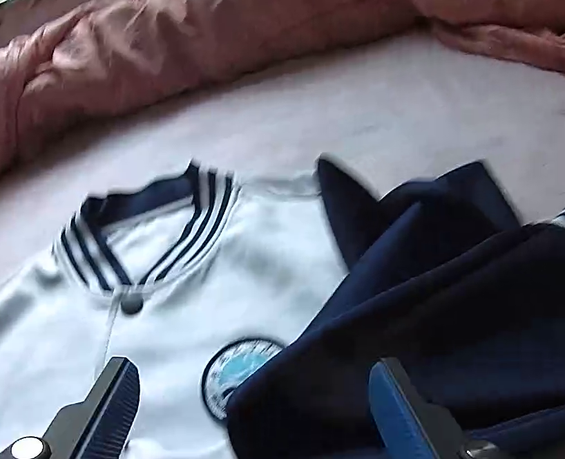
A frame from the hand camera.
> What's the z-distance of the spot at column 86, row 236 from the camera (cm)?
About 37.2 cm
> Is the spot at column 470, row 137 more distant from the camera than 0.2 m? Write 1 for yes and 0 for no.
1
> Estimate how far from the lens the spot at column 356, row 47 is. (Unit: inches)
About 25.5 in
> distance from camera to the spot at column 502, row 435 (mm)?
About 146 mm
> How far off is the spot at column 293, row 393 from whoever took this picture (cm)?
About 17.9 cm
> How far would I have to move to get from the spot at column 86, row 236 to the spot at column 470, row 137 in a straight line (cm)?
About 37.1 cm
